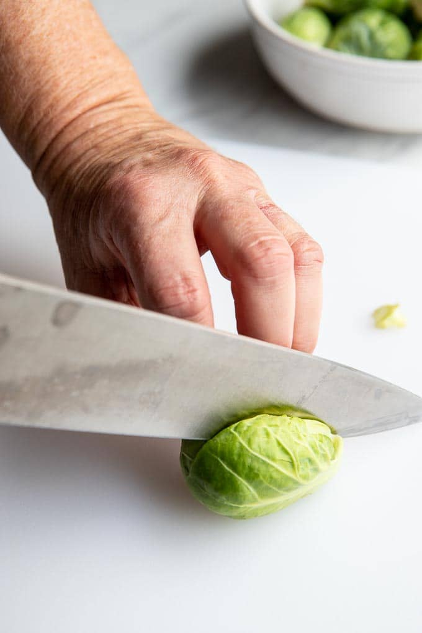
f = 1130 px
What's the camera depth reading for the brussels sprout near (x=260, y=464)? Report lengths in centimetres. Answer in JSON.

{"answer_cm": 30.5}

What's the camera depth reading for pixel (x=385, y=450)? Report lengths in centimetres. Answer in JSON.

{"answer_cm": 33.8}

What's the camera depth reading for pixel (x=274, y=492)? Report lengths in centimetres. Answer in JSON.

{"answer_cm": 30.8}

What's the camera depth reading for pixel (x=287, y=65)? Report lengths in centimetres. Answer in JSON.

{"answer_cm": 42.8}

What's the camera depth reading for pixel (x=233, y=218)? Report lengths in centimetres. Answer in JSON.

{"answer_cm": 31.0}

